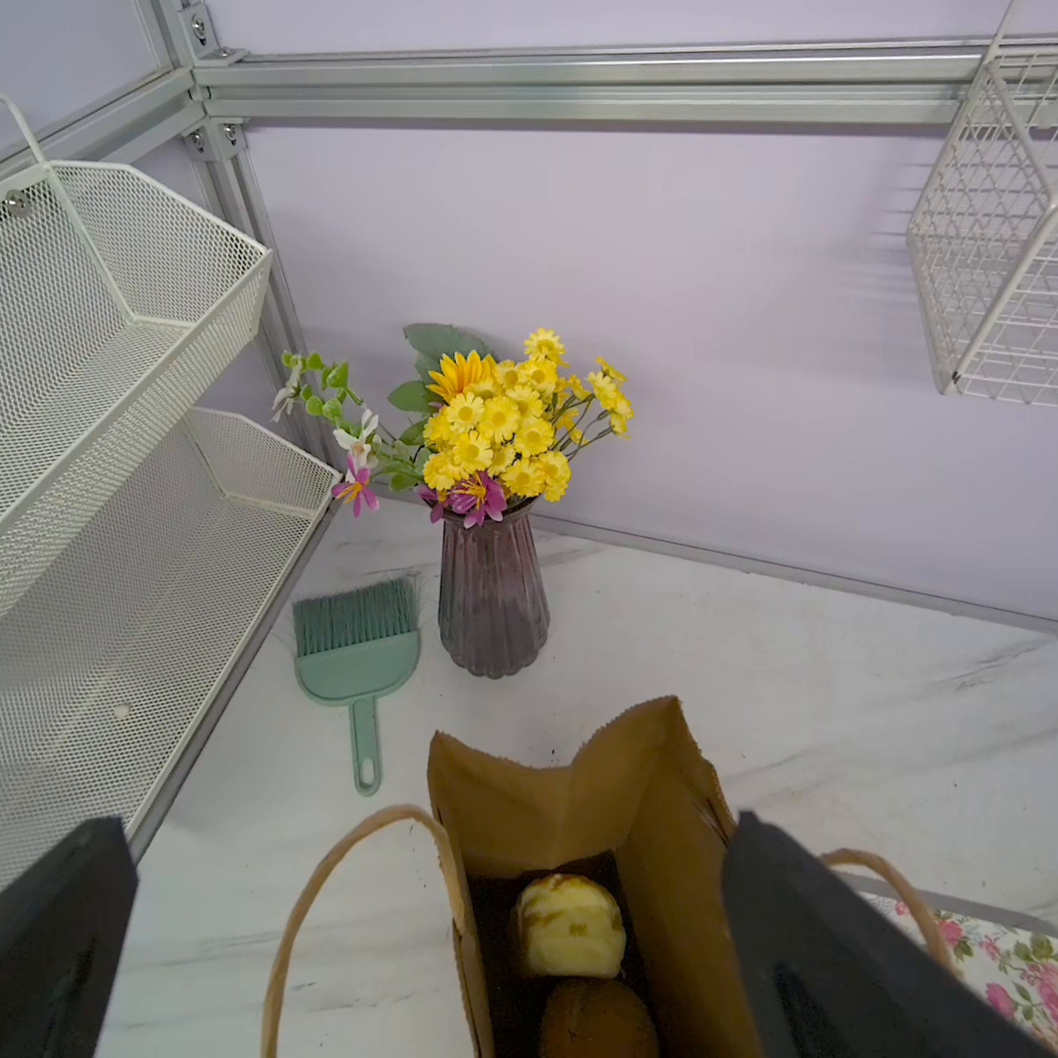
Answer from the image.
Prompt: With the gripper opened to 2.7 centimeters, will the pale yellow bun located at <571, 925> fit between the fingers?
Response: No.

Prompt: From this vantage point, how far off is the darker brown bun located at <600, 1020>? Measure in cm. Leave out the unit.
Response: 33.8

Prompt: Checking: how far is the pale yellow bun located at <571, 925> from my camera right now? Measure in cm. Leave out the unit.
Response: 35.0

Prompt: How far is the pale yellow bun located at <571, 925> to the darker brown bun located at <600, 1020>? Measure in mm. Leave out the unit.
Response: 47

